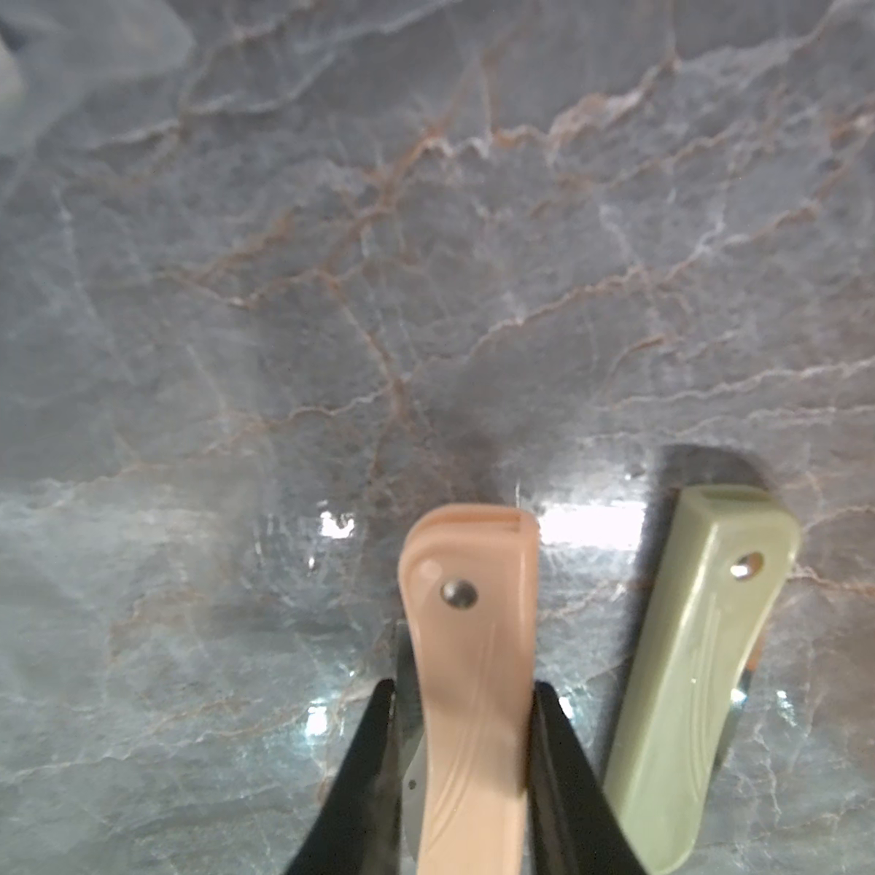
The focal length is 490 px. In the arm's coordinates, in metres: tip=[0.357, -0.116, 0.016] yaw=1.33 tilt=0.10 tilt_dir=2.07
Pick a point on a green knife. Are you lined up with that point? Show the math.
Green knife: at (696, 643)
Going straight down, the gripper lands at: (465, 710)
Offset right in the picture ≈ 0.044 m
Offset up in the picture ≈ 0.013 m
Picture right, in the arm's axes = (cos(yaw), sin(yaw)) = (cos(1.33), sin(1.33)) = (0.238, 0.971)
Picture up, in the arm's axes = (-sin(yaw), cos(yaw)) = (-0.971, 0.238)
Move = offset right × picture right + offset up × picture up = 0.044 × (0.238, 0.971) + 0.013 × (-0.971, 0.238) = (-0.002, 0.046) m
Goal = tip + move = (0.357, -0.116) + (-0.002, 0.046) = (0.355, -0.070) m
Distance to move = √((-0.002)² + 0.046²) = 0.046 m
Lined up (within 0.02 m)? 0.046 ≥ 0.02, so no
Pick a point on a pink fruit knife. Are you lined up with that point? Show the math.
Pink fruit knife: at (467, 604)
Going straight down, the gripper lands at: (465, 710)
Offset right in the picture ≈ 0.000 m
Offset up in the picture ≈ 0.033 m
Picture right, in the arm's axes = (cos(yaw), sin(yaw)) = (cos(1.33), sin(1.33)) = (0.238, 0.971)
Picture up, in the arm's axes = (-sin(yaw), cos(yaw)) = (-0.971, 0.238)
Move = offset right × picture right + offset up × picture up = 0.000 × (0.238, 0.971) + 0.033 × (-0.971, 0.238) = (-0.032, 0.008) m
Goal = tip + move = (0.357, -0.116) + (-0.032, 0.008) = (0.325, -0.108) m
Distance to move = √((-0.032)² + 0.008²) = 0.033 m
Lined up (within 0.02 m)? 0.033 ≥ 0.02, so no
